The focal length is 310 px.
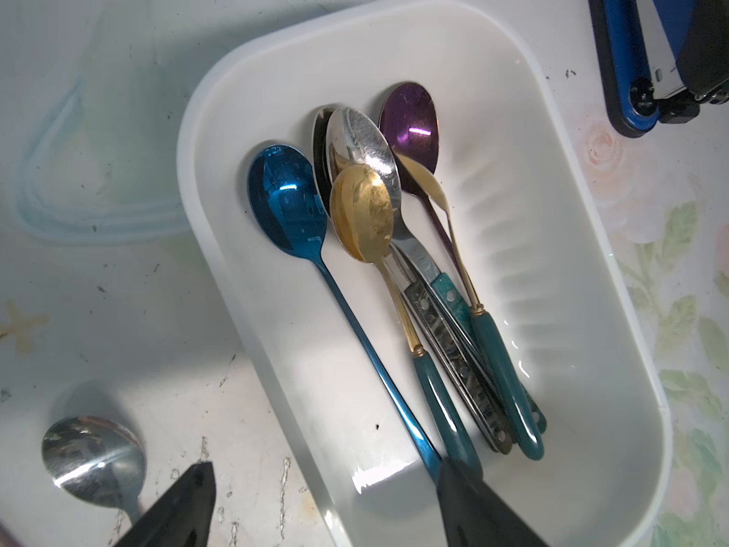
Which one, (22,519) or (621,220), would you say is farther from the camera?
(621,220)

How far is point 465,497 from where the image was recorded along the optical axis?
76 millimetres

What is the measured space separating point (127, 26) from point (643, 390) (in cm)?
30.8

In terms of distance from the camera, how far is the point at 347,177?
151 mm

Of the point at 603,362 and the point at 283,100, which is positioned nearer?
the point at 283,100

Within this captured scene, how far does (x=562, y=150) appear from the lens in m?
0.151

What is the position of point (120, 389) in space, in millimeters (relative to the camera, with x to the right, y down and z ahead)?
(-122, 54, 138)

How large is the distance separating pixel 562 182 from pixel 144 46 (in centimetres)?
21.9

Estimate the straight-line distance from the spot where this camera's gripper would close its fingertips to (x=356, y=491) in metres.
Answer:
0.102

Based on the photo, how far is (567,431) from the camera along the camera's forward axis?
7.59 inches

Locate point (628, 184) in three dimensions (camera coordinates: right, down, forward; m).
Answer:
(0.194, -0.061, 0.256)

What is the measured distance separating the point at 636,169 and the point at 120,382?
36.7 centimetres

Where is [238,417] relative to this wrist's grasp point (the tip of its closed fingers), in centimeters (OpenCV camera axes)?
(-5.6, 1.9, 6.3)

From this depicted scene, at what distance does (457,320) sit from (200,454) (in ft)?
0.512

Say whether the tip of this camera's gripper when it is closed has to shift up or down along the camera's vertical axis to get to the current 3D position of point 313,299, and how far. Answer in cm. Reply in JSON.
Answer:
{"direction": "up", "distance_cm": 4.0}

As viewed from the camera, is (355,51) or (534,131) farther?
(534,131)

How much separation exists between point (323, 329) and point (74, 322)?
12.5 centimetres

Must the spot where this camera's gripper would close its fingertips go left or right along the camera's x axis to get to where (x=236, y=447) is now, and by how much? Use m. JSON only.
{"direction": "left", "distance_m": 0.057}

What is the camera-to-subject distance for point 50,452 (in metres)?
0.112

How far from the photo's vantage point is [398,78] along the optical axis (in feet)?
0.531

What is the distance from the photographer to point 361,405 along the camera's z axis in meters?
0.176

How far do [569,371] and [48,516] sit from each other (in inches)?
11.04

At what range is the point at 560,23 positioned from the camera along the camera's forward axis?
244 millimetres

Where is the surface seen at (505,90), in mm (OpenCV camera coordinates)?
(66, -81, 157)

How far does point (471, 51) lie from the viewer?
15.1 centimetres
